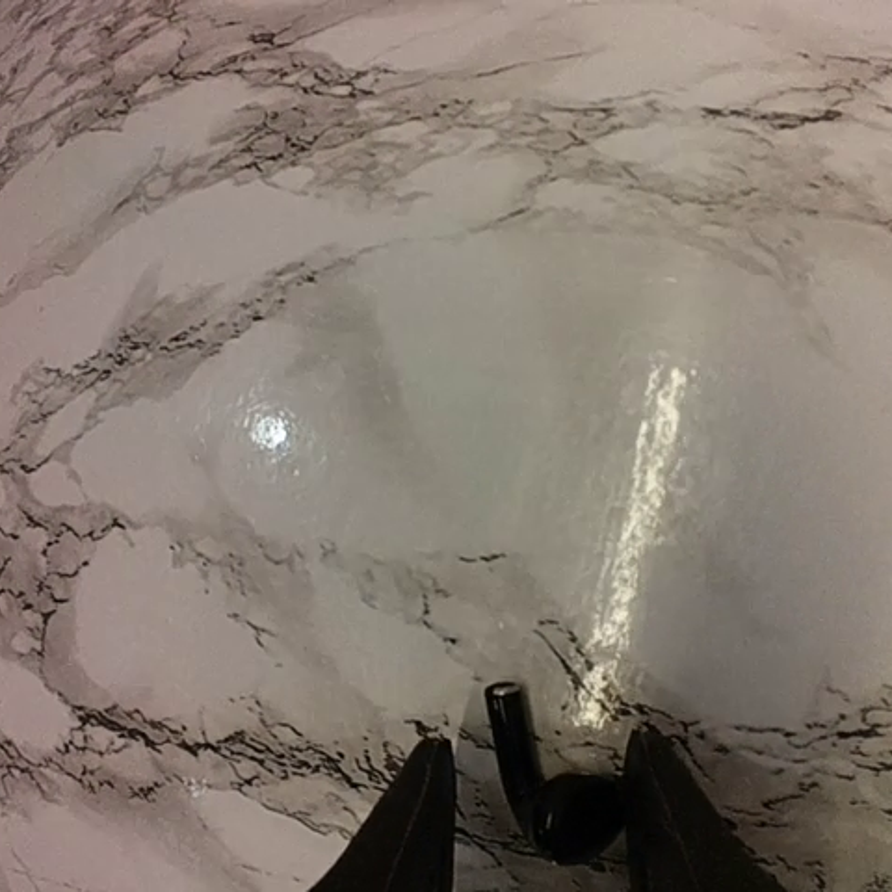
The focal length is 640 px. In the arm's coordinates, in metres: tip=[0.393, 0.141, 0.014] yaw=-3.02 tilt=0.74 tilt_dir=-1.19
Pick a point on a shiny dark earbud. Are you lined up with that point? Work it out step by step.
Shiny dark earbud: at (571, 816)
Where the gripper would land if lowered vertically: (548, 759)
Gap right in the picture ≈ 0.004 m
Gap up in the picture ≈ -0.009 m
Picture right, in the arm's axes = (cos(yaw), sin(yaw)) = (cos(-3.02), sin(-3.02)) = (-0.993, -0.121)
Picture up, in the arm's axes = (-sin(yaw), cos(yaw)) = (0.121, -0.993)
Move = gap right * picture right + gap up * picture up = 0.004 * (-0.993, -0.121) + (-0.009) * (0.121, -0.993) = (-0.005, 0.008) m
New position = tip + move = (0.393, 0.141) + (-0.005, 0.008) = (0.388, 0.149) m
Length of the move = sqrt((-0.005)^2 + 0.008^2) = 0.009 m
Lined up (within 0.02 m)? 0.009 < 0.02, so yes
